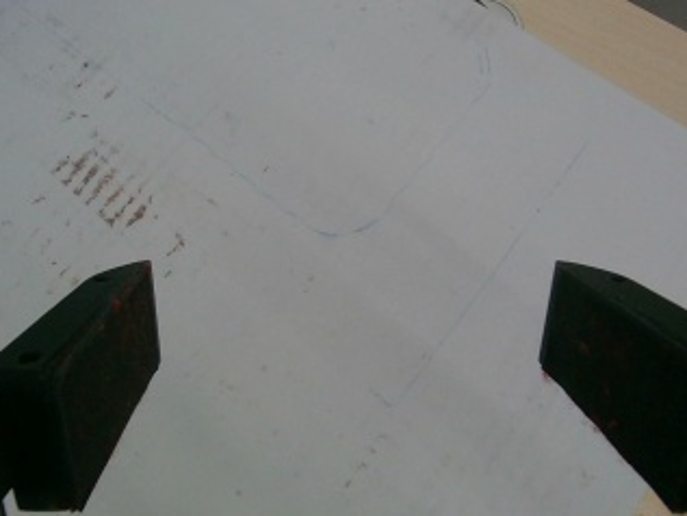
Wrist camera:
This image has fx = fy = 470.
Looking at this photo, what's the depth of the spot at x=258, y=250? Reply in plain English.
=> Looking through the camera, the spot at x=258, y=250 is about 27.4 centimeters away.
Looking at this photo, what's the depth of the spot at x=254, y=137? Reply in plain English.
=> Looking through the camera, the spot at x=254, y=137 is about 29.7 centimeters away.
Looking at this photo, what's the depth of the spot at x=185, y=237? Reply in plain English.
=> Looking through the camera, the spot at x=185, y=237 is about 27.5 centimeters away.
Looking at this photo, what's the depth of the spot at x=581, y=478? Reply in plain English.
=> Looking through the camera, the spot at x=581, y=478 is about 24.4 centimeters away.
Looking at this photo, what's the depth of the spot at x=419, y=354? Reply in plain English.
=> Looking through the camera, the spot at x=419, y=354 is about 26.0 centimeters away.
